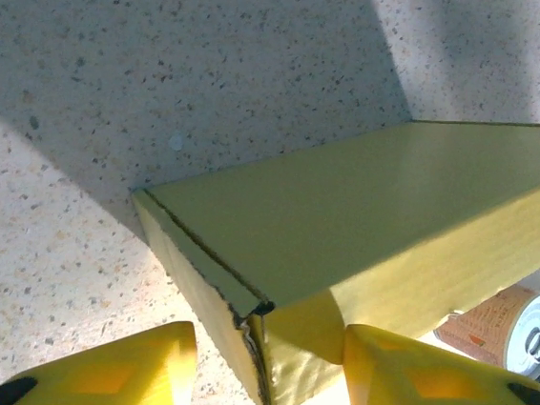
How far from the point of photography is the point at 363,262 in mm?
93

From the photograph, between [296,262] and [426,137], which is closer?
[296,262]

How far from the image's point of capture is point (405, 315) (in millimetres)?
106

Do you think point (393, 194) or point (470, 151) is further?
point (470, 151)

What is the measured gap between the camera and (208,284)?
0.096 metres

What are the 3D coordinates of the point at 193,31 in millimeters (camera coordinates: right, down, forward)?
(-39, -87, 188)

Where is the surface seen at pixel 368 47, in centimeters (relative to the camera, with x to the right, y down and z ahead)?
(6.4, -10.1, 24.2)

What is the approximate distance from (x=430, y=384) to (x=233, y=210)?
91 millimetres

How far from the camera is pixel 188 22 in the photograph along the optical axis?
18.6 centimetres

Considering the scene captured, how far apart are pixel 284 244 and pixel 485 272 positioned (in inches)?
2.69

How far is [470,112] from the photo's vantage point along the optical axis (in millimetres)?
302

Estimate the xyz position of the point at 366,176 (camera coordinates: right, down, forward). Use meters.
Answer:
(0.041, -0.011, 0.158)

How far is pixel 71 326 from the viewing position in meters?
0.182

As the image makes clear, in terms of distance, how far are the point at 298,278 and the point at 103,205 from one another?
128 mm

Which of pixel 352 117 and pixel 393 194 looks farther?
pixel 352 117

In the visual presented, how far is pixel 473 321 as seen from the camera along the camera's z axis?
0.294 metres

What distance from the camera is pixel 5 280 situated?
6.52 inches

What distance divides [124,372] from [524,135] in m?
0.202

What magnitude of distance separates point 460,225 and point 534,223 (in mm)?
43

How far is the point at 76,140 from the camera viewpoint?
17.1 centimetres

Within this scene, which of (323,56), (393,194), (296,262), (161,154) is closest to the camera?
(296,262)

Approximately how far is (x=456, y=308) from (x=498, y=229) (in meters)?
0.028

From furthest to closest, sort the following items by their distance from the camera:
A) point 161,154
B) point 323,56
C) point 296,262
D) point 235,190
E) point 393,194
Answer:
1. point 323,56
2. point 161,154
3. point 235,190
4. point 393,194
5. point 296,262
